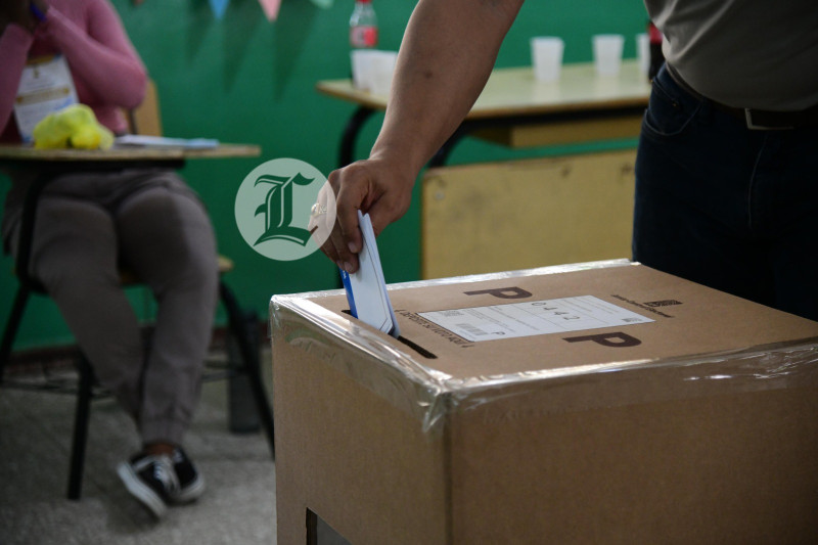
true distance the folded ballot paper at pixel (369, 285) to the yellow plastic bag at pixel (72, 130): 1.25 meters.
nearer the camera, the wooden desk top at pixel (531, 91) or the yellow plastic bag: The yellow plastic bag.
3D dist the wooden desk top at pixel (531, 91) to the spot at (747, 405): 1.83 meters.
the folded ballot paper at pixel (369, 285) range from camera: 1.59 meters.
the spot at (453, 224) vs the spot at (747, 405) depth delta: 1.59 meters.
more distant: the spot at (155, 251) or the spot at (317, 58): The spot at (317, 58).
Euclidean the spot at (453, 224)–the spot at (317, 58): 0.74 meters.
